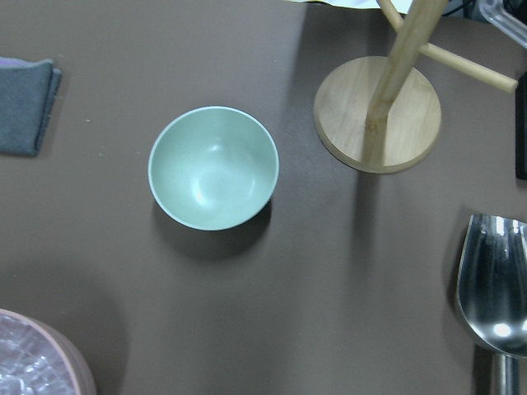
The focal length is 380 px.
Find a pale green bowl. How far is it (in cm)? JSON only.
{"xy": [212, 164], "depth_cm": 44.0}
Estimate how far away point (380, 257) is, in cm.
41.1
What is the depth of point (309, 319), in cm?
39.6
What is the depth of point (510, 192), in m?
0.43
